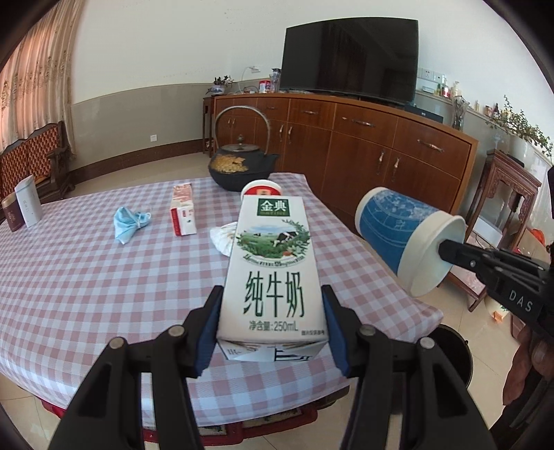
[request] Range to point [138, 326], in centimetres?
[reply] Point [138, 326] sits about 17.9 cm away.
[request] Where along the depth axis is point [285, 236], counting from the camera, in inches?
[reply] Approximately 5.6 in.
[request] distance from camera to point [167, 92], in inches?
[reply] About 74.8 in from the camera.
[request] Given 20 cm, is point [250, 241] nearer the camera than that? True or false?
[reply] True.
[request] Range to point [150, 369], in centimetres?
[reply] Its depth is about 6.3 cm.
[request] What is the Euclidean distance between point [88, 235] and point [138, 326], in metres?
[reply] It comes to 0.263 m.
